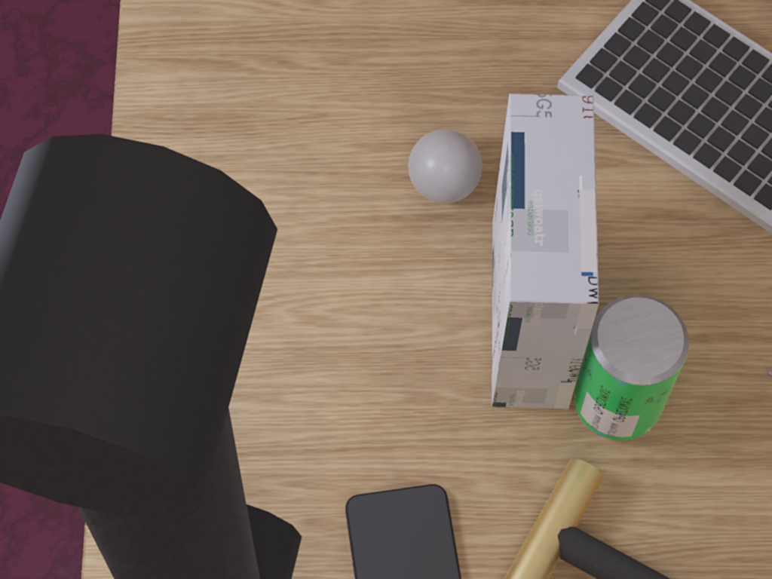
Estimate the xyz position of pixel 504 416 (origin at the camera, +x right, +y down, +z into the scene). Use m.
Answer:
(0.087, 0.094, 1.225)

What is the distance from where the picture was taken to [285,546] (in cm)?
98.3

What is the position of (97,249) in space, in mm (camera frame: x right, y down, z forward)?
(-98, -14, 562)

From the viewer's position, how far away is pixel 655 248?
4.204ft

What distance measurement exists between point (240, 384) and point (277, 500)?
9.4 cm

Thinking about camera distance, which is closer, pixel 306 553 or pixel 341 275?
pixel 306 553

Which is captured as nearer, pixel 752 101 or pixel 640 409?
pixel 640 409

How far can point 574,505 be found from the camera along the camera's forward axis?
3.841ft

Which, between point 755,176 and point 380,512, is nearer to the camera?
point 380,512

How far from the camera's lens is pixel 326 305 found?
1.26 meters

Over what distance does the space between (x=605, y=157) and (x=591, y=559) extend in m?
0.33

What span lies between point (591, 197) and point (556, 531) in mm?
243

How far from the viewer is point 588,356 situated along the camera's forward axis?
3.738 feet

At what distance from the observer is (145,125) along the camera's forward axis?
4.350 ft

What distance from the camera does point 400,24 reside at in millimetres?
1365

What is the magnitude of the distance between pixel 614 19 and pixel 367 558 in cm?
48.9

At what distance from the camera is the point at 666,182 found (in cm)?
130.5

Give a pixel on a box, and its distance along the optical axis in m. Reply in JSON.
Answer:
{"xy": [543, 250], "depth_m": 1.066}
